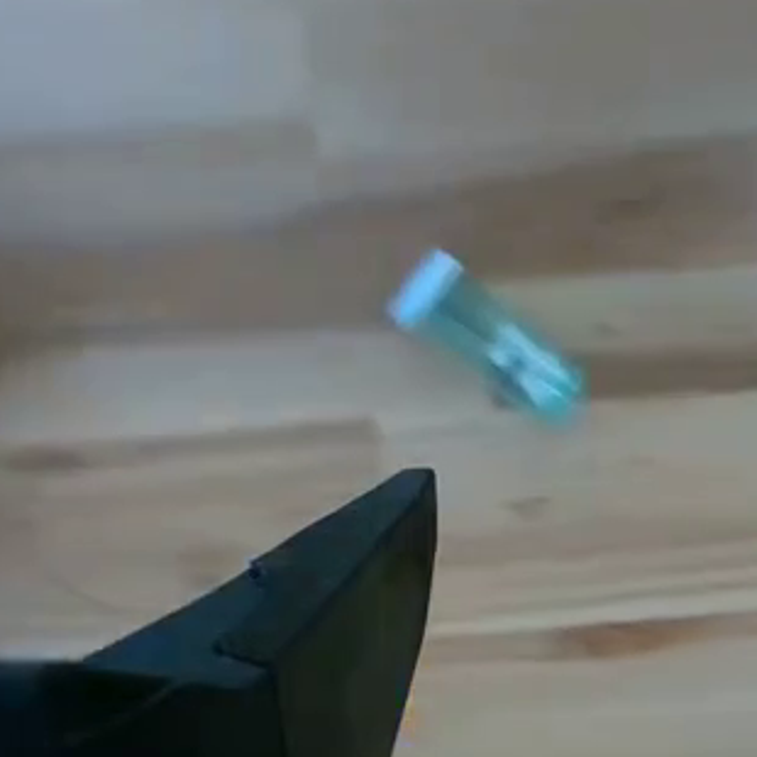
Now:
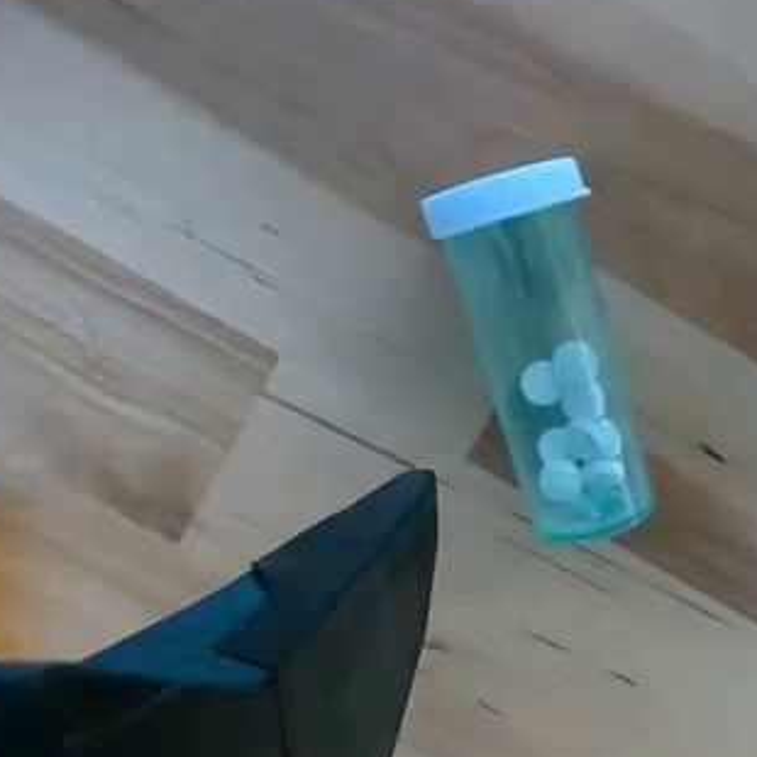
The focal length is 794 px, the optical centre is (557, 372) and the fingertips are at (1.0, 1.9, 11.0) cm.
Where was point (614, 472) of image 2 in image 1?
[559, 374]
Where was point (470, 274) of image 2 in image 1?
[430, 328]
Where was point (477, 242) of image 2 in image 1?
[423, 315]
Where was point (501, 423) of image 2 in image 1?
[492, 386]
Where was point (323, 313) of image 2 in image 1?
[374, 388]
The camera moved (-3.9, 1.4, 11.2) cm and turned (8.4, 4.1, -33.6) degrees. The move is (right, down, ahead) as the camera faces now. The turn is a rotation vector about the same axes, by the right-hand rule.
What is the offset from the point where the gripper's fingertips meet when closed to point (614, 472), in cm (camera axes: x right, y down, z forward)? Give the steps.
In image 1: (559, 374)
Lens distortion: small
Corrected for the turn = (559, 374) rotated by (-8.4, -4.1, 33.6) degrees = (470, 469)
Parallax in x = 470 - 614 = -144 px
Pixels from centre = 470 - 557 = -87 px
Depth = (focal length * move right - pixels from centre * move ahead) / parallax = (794 * (-3.9) - (-87) * 11.2) / (-144) = (-3096.6 - (-974.4)) / (-144) = -2122.2 / (-144) = 14.7 cm
Right of the camera = (x - centre x) * depth / focal length = (614 - 557) * 14.7 / 794 = 1.1 cm
Down from the camera = (y - centre y) * depth / focal length = (472 - 372) * 14.7 / 794 = 1.9 cm
From the fingertips = (right, down, depth) - fingertips = (1.1, 1.9, 14.7) - (1.0, 1.9, 11.0) = (0.1, 0.0, 3.7) cm
If I closed now, would that point be between the fingertips? no
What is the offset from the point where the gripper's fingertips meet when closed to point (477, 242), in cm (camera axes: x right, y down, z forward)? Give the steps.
In image 1: (423, 315)
Lens distortion: small
Corrected for the turn = (423, 315) rotated by (-8.4, -4.1, 33.6) degrees = (389, 344)
Parallax in y = 344 - 242 = 102 px
Pixels from centre = 344 - 372 = -28 px
Depth = (focal length * move down - pixels from centre * move ahead) / parallax = (794 * 1.4 - (-28) * 11.2) / 102 = (1111.6 - (-313.6)) / 102 = 1425.2 / 102 = 14.0 cm
Right of the camera = (x - centre x) * depth / focal length = (477 - 557) * 14.0 / 794 = -1.4 cm
Down from the camera = (y - centre y) * depth / focal length = (242 - 372) * 14.0 / 794 = -2.3 cm
From the fingertips = (right, down, depth) - fingertips = (-1.4, -2.3, 14.0) - (1.0, 1.9, 11.0) = (-2.4, -4.2, 3.0) cm
If I closed now, would that point be between the fingertips? no
